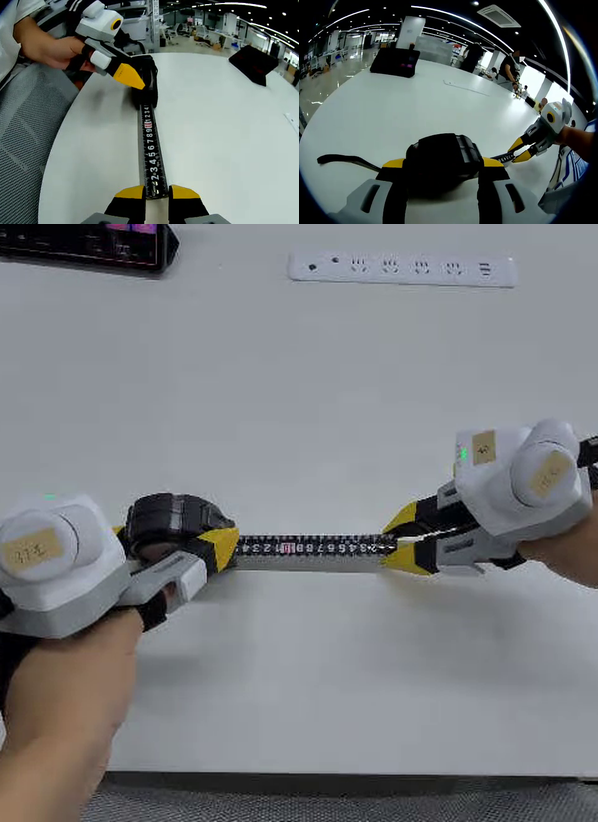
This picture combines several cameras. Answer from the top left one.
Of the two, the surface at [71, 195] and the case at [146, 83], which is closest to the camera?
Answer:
the surface at [71, 195]
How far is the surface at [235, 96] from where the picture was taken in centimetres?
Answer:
approx. 26.0 centimeters
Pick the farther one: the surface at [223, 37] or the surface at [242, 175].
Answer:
the surface at [223, 37]
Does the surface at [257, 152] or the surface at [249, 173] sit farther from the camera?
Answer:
the surface at [257, 152]
